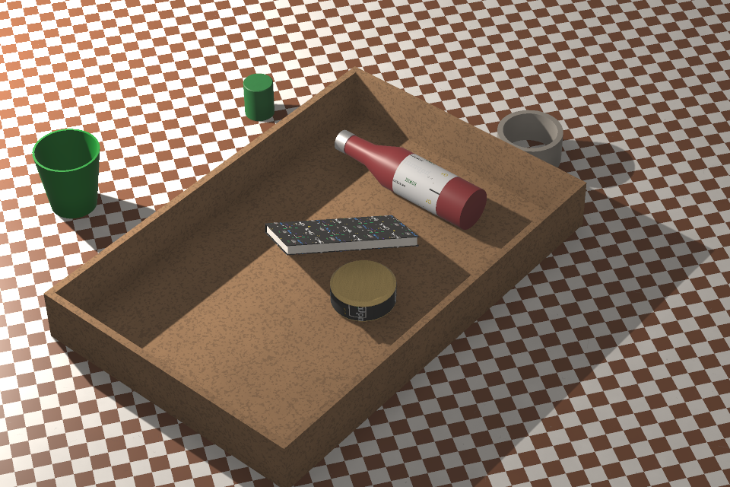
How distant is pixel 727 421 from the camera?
7.313ft

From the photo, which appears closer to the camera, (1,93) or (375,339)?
(375,339)

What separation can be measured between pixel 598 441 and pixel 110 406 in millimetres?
592

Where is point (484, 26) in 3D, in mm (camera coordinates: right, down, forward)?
(183, -332, 2826)

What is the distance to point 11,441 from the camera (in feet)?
7.268

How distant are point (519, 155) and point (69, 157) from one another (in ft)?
2.010

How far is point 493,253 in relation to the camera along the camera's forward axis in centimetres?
244.7

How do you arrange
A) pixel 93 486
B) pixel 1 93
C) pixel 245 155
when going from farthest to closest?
pixel 1 93 → pixel 245 155 → pixel 93 486

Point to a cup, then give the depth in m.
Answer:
(69, 170), 2.437 m

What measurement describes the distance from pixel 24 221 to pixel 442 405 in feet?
2.135

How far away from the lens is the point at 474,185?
8.088 feet

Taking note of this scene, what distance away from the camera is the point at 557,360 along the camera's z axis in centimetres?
230.7

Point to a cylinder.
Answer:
(258, 97)

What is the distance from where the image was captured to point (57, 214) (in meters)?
2.513

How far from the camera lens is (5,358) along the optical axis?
2.317 metres

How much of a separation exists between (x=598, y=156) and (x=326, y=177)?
1.258ft

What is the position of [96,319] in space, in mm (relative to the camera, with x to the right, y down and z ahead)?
(-329, 93, 2260)

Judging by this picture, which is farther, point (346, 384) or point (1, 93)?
point (1, 93)

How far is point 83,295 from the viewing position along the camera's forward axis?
234.5 centimetres
